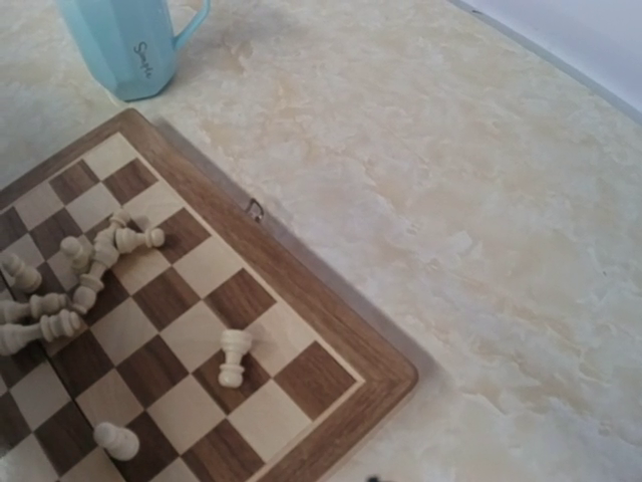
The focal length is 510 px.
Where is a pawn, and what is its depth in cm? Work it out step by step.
Location: (235, 340)
Endpoints: (233, 387), (236, 331)
Apparent size = sqrt((236 - 233)^2 + (387 - 331)^2) = 56 px
Physical size: about 2.8 cm
Distance from the camera = focal length * physical size / apparent size = 510 * 2.8 / 56 = 25.5 cm
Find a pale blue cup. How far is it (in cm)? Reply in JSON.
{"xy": [127, 44], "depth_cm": 35.5}
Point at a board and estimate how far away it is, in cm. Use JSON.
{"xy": [138, 369], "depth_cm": 25.8}
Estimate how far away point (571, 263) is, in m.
0.307
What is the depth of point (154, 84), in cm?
40.1
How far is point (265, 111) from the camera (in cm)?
39.5
